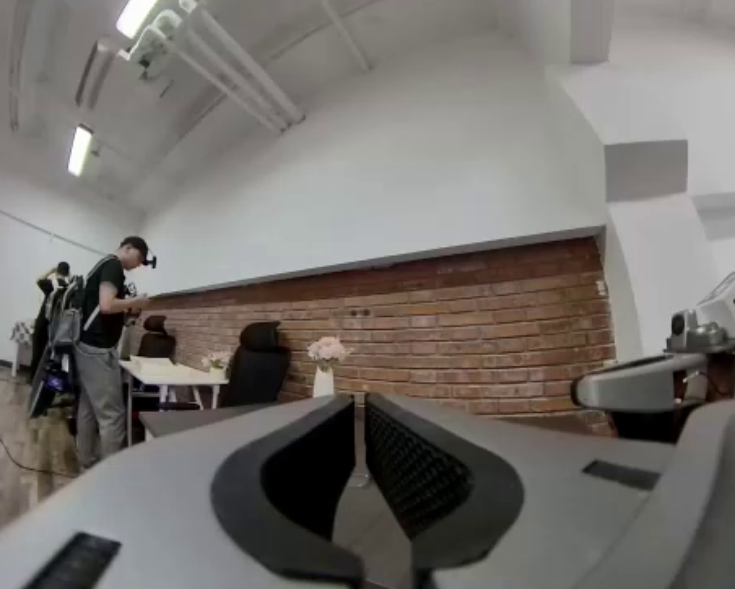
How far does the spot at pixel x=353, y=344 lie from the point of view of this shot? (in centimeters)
124.4 centimeters
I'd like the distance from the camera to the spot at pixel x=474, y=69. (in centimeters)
109.5 centimeters
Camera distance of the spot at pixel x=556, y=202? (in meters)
0.814 meters
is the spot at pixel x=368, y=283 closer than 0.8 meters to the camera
no
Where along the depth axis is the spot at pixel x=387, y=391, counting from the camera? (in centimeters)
111.0 centimeters
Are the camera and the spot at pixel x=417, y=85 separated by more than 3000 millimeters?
no
